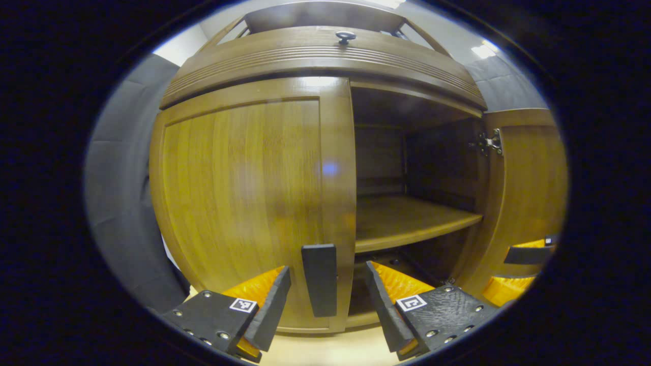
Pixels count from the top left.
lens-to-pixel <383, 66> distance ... 14.6 centimetres
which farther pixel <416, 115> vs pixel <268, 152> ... pixel <416, 115>
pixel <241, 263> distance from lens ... 16.2 centimetres
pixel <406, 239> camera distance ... 19.9 centimetres
